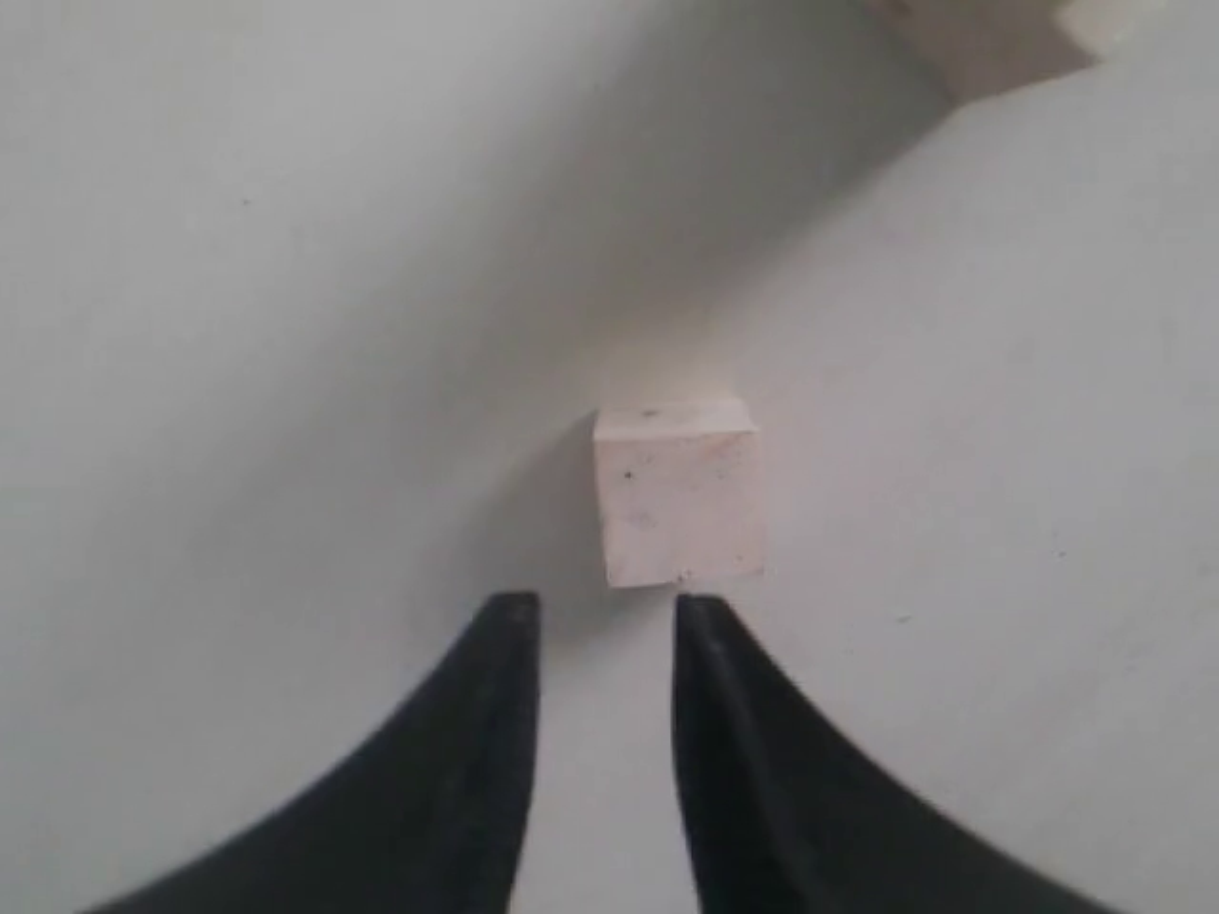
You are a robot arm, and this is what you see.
<question>Give me the width of the small cube at pixel (680, 492), please.
(A) 66 millimetres
(B) 39 millimetres</question>
<answer>B</answer>
<question>How far back from the lens is the small cube at pixel (680, 492)?
(A) 228 millimetres
(B) 437 millimetres</question>
<answer>A</answer>
